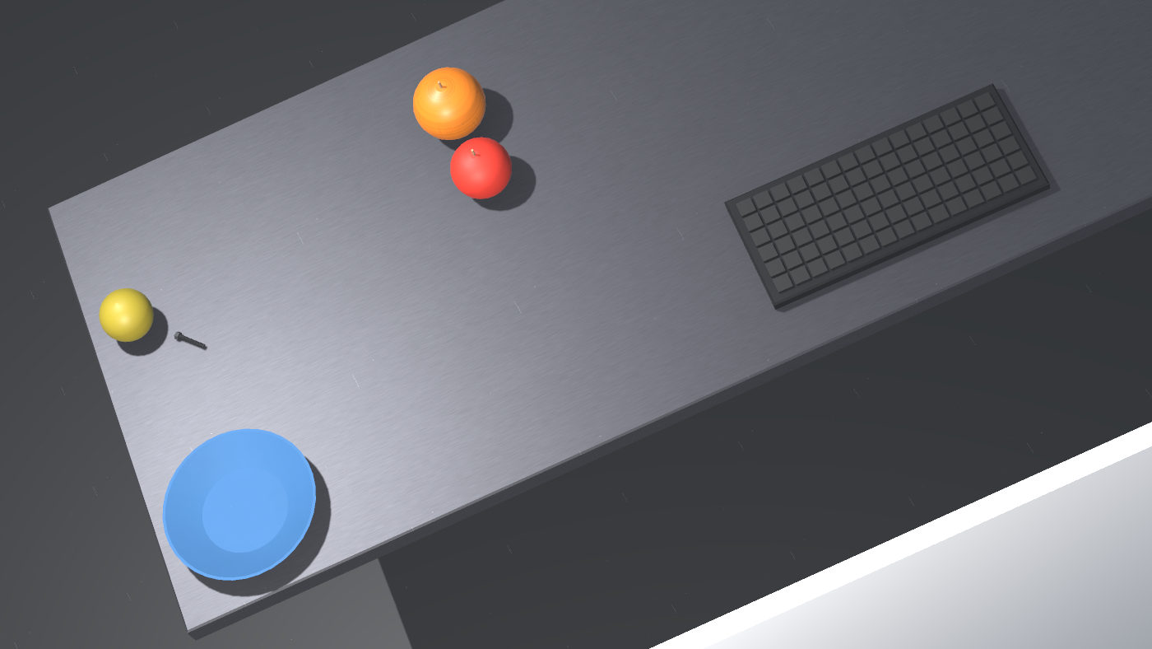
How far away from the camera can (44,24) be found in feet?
12.217

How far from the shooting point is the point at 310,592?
3231mm

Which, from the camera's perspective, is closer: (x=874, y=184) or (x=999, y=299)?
(x=874, y=184)

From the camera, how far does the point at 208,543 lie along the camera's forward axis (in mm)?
2328

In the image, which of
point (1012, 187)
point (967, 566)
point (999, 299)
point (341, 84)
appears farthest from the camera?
point (999, 299)

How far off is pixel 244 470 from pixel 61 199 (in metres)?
1.352

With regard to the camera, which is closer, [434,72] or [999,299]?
[434,72]

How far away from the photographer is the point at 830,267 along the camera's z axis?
7.567 ft

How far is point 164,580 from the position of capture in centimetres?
328.2

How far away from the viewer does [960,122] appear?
2.344 metres

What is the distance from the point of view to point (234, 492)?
7.704ft

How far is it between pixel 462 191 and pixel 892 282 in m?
0.459

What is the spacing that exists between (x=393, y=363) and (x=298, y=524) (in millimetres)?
196

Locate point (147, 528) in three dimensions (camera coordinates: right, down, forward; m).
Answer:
(-0.618, 0.294, 3.321)

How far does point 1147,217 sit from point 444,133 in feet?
4.016

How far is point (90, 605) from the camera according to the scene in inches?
129.47

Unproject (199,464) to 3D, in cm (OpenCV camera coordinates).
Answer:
(-38.5, 14.3, 235.4)
